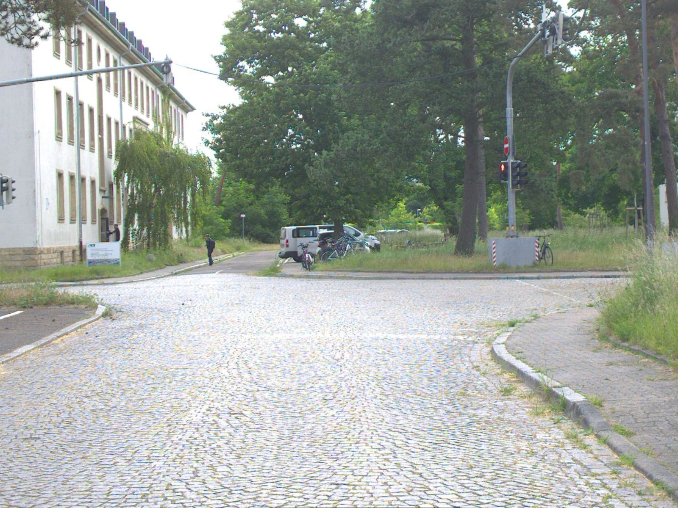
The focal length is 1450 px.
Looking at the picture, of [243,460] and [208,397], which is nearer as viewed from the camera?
[243,460]

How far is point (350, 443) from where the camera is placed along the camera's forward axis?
33.8ft

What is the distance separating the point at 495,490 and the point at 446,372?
7.19 metres

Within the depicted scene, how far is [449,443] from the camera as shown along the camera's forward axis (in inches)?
403

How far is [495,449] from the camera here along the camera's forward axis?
9.96m

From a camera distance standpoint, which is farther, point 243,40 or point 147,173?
point 147,173

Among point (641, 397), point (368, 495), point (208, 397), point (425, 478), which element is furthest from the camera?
point (208, 397)

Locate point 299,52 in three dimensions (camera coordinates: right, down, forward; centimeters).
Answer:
(-177, -891, 6447)

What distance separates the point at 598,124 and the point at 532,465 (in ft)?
145

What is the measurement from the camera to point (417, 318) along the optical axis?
23.9 meters

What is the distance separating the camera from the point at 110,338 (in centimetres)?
2168

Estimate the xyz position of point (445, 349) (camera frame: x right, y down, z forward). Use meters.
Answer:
(1.36, 1.21, 18.55)

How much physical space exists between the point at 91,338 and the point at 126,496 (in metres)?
13.7

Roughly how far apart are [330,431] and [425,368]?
17.0 feet

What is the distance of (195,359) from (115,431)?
5.83m

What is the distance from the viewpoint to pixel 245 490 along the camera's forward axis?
836cm

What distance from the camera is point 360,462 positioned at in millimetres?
9454

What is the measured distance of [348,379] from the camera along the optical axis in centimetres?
1472

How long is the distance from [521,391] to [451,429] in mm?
2661

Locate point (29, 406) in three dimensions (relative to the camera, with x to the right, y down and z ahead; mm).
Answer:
(-2791, 1362, 13121)

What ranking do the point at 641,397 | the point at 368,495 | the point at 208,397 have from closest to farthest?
the point at 368,495 → the point at 641,397 → the point at 208,397

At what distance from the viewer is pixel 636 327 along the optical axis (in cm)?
1655
